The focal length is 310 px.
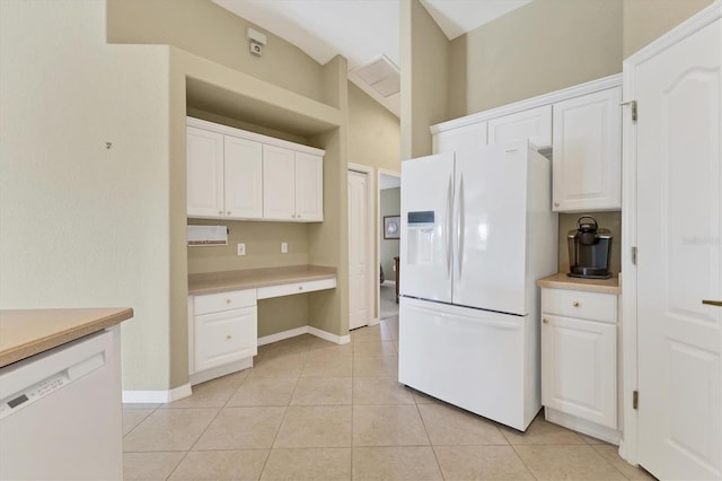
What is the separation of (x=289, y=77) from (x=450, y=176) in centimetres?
237

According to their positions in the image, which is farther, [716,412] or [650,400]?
[650,400]

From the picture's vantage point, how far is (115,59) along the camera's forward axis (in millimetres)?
2225

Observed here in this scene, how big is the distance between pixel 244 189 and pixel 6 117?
5.12ft

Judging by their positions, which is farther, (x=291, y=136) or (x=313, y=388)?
(x=291, y=136)

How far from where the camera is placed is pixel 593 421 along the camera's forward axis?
1845 mm

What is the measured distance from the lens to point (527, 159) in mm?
1846

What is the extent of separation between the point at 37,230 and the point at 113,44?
1.42 metres

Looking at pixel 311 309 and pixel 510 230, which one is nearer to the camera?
pixel 510 230

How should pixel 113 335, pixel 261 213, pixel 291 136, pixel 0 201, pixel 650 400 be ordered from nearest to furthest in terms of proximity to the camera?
pixel 113 335
pixel 650 400
pixel 0 201
pixel 261 213
pixel 291 136

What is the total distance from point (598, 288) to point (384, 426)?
156cm

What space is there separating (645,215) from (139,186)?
3173mm

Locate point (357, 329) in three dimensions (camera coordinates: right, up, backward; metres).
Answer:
(-0.05, -1.20, -4.17)

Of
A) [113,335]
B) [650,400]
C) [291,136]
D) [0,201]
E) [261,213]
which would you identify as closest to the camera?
[113,335]

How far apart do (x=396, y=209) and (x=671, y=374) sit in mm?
6087

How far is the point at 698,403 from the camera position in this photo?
54.9 inches

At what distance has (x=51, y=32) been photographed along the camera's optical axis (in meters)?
2.11

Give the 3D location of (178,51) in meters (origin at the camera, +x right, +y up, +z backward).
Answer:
(-1.36, 1.41, -2.31)

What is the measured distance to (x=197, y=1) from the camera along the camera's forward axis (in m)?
2.78

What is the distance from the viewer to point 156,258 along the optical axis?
228 cm

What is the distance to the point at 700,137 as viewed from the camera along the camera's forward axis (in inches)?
54.4

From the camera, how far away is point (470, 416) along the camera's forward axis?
6.93ft

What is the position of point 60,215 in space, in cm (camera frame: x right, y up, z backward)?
(-206, 17, -212)
